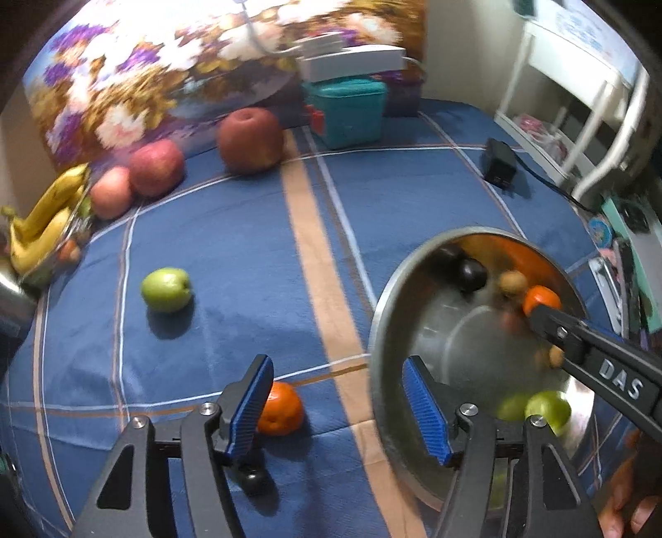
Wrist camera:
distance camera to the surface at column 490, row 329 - 7.2 inches
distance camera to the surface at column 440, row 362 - 6.8 inches
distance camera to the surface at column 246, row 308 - 7.3 inches
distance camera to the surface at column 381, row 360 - 5.6 inches
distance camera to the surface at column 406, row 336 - 6.8 inches
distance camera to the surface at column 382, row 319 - 6.0 inches
